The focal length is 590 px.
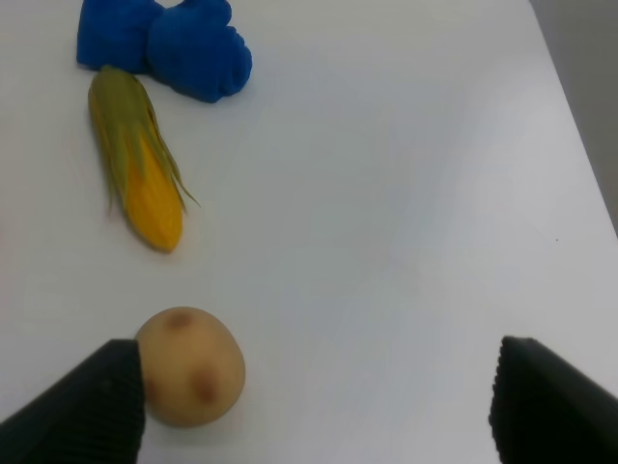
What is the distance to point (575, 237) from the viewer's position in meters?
0.47

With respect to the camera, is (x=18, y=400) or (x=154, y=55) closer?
(x=18, y=400)

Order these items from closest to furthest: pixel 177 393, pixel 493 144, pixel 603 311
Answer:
1. pixel 177 393
2. pixel 603 311
3. pixel 493 144

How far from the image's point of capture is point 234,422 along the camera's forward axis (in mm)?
374

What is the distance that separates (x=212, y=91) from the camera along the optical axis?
546mm

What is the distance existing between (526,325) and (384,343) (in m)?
0.10

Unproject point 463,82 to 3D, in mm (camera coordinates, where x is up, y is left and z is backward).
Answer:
(149, -151, -586)

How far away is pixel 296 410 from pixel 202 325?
86 millimetres

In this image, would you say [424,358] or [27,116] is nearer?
[424,358]

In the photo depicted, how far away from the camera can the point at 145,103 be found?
50.0 centimetres

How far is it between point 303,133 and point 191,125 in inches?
4.05

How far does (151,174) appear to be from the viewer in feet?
1.48

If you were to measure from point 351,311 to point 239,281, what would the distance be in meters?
0.09

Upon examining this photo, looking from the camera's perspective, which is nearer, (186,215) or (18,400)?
(18,400)

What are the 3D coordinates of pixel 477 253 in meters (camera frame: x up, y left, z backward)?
(-0.016, -0.129, -0.458)

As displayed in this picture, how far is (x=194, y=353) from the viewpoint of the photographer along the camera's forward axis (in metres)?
0.34

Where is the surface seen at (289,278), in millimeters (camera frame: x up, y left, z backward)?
(-35, 16, -440)

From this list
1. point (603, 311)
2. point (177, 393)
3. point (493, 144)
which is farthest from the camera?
point (493, 144)

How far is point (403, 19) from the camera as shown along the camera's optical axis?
0.65 m

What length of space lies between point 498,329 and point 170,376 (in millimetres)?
228

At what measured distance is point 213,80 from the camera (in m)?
0.54

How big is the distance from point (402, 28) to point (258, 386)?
16.89 inches

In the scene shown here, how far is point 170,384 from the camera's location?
0.34 metres
